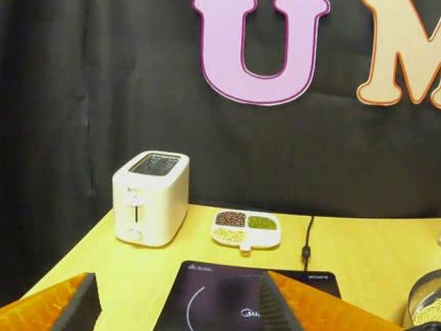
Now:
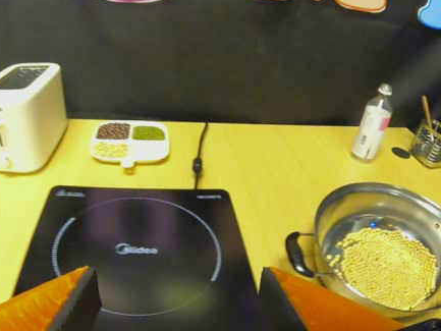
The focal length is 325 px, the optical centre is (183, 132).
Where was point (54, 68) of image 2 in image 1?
[185, 159]
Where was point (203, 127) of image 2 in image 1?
[309, 220]
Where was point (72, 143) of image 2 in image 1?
[194, 225]
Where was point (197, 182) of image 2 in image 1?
[305, 266]
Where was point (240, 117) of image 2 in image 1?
[343, 212]
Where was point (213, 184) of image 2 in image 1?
[320, 267]
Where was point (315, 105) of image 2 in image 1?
[409, 199]
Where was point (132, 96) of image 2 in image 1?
[249, 188]
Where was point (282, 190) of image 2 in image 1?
[378, 277]
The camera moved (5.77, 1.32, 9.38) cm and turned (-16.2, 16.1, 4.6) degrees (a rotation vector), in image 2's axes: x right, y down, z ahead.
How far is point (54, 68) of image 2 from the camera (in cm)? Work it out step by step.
Same point in image 1: (185, 159)
Lens distortion: too large to triangulate
Depth by eye ≈ 60.1 cm
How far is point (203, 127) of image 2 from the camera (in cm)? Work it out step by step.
Same point in image 1: (309, 220)
Lens distortion: too large to triangulate
Depth by eye ≈ 73.2 cm
